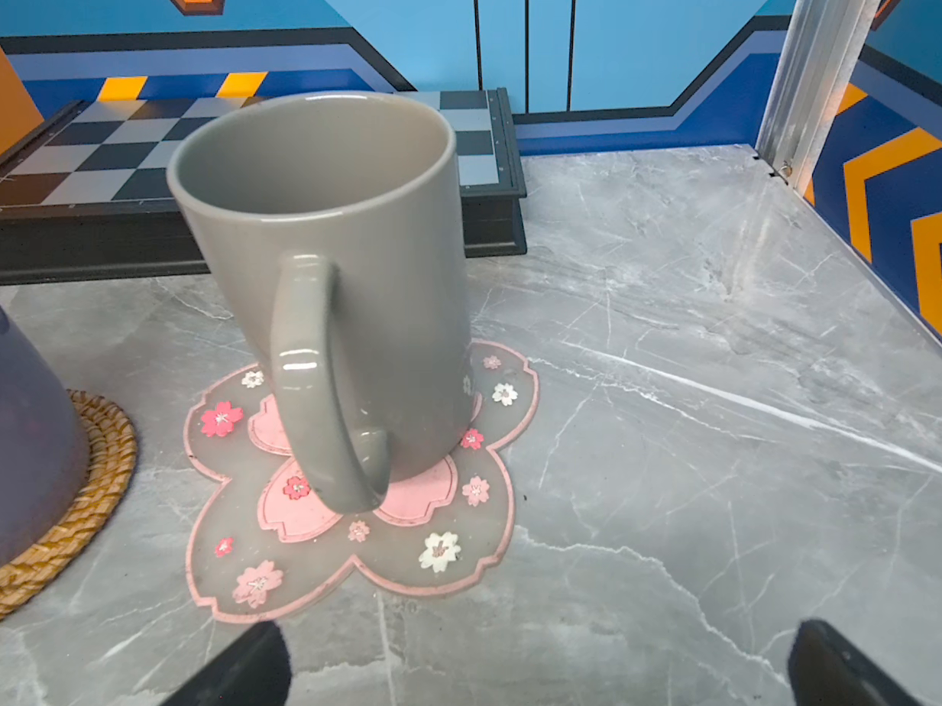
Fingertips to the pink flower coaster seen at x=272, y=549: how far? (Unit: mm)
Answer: 136mm.
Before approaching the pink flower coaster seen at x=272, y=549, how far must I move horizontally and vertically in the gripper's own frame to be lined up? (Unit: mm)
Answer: 95mm to the left, 58mm down.
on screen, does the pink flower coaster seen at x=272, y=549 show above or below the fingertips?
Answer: Above.
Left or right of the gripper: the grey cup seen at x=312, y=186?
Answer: Left.
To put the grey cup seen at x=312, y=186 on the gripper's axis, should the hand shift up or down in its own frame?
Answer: Up.
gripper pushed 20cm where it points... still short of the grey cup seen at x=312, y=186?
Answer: Nope.
